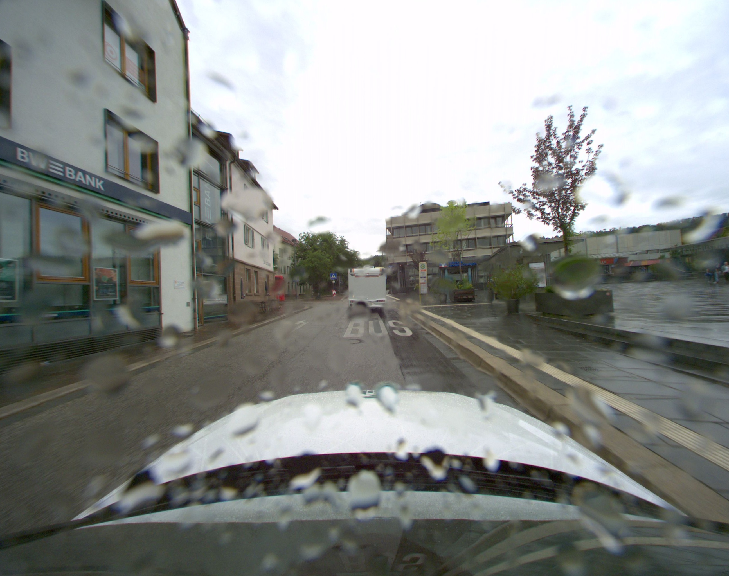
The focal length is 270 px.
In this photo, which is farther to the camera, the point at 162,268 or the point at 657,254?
the point at 657,254

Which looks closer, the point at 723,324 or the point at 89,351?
the point at 723,324

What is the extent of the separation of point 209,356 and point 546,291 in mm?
10279

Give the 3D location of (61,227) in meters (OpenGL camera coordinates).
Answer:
(-7.77, 1.47, -6.88)

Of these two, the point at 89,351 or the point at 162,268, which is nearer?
the point at 89,351

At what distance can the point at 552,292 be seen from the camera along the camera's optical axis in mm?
8917

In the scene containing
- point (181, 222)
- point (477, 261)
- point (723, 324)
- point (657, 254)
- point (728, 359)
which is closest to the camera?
point (728, 359)

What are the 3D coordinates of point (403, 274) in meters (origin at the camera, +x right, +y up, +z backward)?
(7.25, 2.38, -57.93)

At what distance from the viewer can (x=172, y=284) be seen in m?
9.65

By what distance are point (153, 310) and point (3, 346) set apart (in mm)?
3576

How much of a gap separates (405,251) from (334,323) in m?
46.6

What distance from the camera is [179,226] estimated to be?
10.1 metres

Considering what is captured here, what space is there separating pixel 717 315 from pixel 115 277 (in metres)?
16.2

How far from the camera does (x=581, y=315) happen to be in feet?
27.4

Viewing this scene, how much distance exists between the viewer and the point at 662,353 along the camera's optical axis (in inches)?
184

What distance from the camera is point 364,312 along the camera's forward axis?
16.2 metres

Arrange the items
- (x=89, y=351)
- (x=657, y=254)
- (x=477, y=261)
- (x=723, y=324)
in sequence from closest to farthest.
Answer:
(x=723, y=324) → (x=89, y=351) → (x=477, y=261) → (x=657, y=254)

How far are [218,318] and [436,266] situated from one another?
3739 cm

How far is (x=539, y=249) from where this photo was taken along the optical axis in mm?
12789

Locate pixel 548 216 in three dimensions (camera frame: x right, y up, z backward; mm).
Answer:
(6297, 2425, -9603)

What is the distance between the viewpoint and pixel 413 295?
4018cm

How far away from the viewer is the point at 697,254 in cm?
3750

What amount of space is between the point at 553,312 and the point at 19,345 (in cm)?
1364
